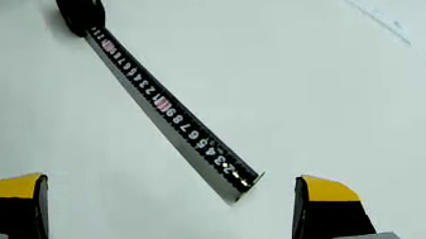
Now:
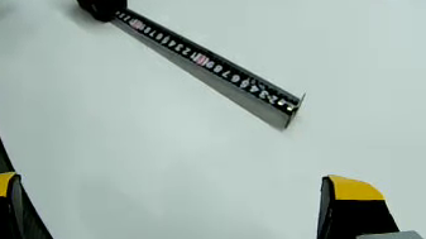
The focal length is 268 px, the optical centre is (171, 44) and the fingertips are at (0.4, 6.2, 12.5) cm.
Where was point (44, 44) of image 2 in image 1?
[19, 50]
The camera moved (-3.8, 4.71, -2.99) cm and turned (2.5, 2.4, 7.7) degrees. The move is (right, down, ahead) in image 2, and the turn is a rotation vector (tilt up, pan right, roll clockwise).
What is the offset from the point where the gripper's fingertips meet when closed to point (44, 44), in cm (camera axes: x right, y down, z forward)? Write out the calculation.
Match in image 1: (19, 50)
Lens distortion: too large to triangulate
Estimated depth ~ 29.8 cm
Right of the camera ~ -15.3 cm
Down from the camera ~ 0.0 cm
Offset = (right, down, depth) - fingertips = (-15.3, 0.0, 29.8) - (0.4, 6.2, 12.5) = (-15.7, -6.2, 17.3) cm
Would closing now pinch that exact spot? no
